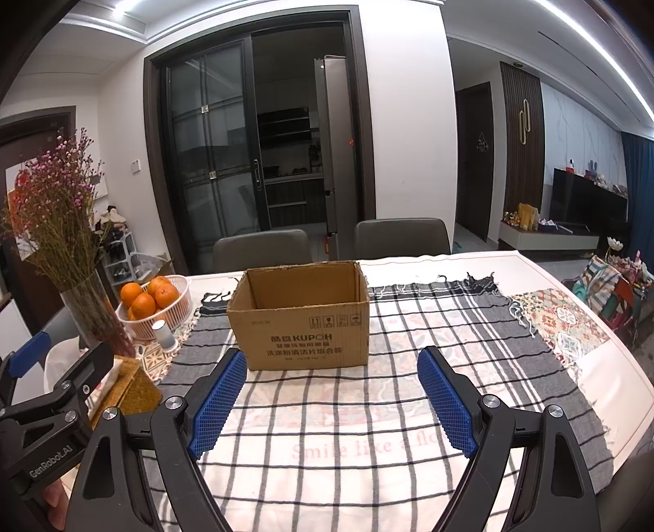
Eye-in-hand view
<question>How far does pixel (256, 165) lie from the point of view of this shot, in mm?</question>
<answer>1500 mm.</answer>
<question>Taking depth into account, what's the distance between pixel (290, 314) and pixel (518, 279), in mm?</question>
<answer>733 mm.</answer>
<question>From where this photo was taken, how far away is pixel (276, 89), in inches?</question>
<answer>108.4 in.</answer>
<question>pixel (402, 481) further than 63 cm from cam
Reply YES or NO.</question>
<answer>NO.</answer>
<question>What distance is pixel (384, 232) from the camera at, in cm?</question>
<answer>89.6 cm.</answer>
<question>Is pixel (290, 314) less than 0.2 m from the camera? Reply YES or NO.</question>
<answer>NO.</answer>
